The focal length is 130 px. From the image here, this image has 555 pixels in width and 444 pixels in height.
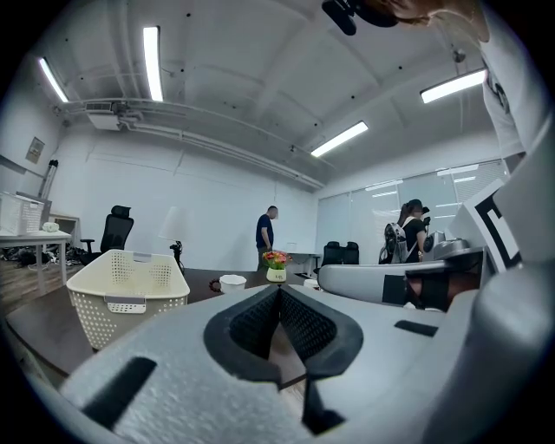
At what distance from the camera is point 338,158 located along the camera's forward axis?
3331 millimetres

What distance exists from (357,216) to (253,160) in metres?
2.688

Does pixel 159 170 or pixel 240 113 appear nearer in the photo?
pixel 159 170

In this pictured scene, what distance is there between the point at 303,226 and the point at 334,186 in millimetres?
1473

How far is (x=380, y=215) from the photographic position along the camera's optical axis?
7.326 feet

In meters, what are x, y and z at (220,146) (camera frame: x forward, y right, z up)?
(2.393, -1.177, 1.541)

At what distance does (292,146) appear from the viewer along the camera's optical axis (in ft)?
8.008

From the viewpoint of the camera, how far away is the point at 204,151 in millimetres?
2645

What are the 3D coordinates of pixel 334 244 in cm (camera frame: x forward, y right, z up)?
(288.7, 134.0, -55.4)

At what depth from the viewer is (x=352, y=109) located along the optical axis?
1865 mm

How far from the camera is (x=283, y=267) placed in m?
0.815

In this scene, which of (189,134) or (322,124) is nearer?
(189,134)

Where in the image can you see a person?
(265,230)

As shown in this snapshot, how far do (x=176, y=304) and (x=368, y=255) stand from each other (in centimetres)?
302.4

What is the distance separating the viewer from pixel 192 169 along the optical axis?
249.7 cm

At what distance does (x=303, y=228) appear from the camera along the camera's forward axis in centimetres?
382.3

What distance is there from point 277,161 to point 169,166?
265.2 centimetres

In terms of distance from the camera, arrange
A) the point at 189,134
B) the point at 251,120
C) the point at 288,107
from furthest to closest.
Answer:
the point at 251,120 → the point at 288,107 → the point at 189,134
